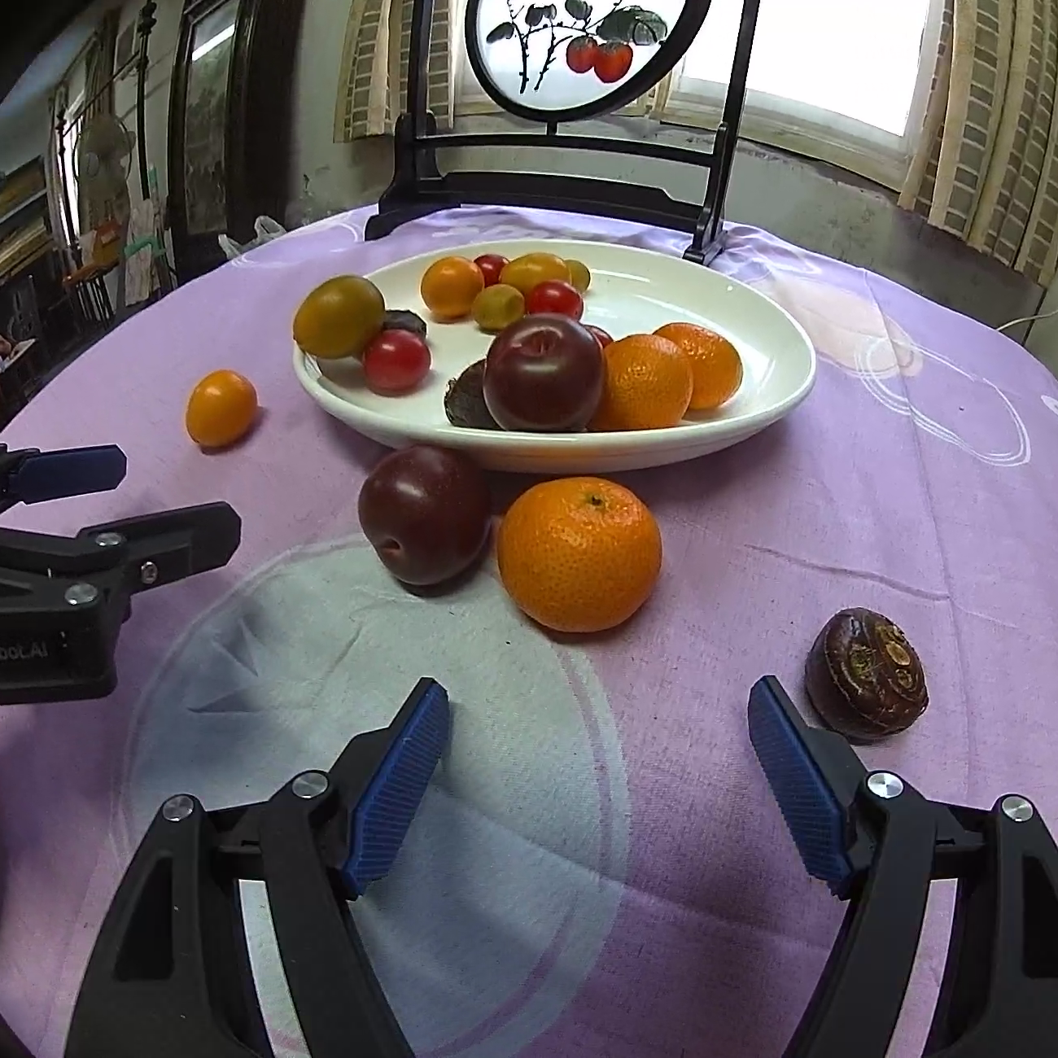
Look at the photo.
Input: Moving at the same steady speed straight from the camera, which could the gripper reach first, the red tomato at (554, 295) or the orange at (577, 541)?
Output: the orange
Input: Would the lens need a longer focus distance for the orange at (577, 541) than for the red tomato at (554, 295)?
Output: no
